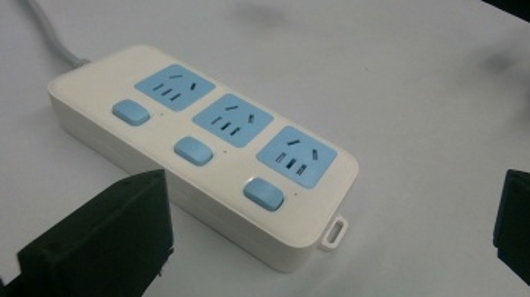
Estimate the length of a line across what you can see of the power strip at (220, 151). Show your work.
True size ~ 17.6 cm
Edges: (87, 64), (345, 233)
Size in pixels = sqrt((345 - 87)**2 + (233 - 64)**2) = 308 px
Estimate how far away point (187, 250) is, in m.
0.16
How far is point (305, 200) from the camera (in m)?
0.16
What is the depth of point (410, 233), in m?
0.20
